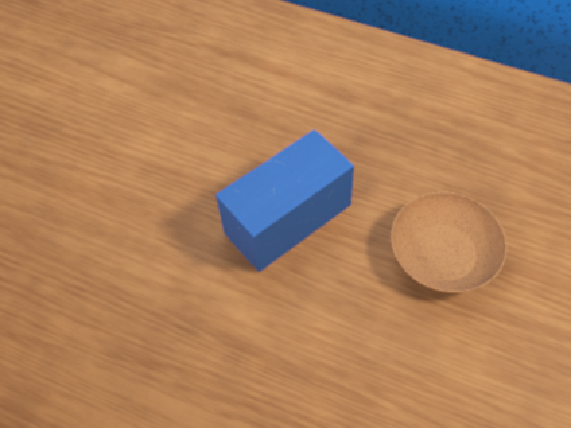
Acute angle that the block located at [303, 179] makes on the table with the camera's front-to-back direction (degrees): 54
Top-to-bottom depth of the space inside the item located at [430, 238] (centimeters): 2.3
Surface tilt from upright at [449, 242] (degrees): 90
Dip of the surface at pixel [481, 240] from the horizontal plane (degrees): 39
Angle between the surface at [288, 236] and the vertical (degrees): 0
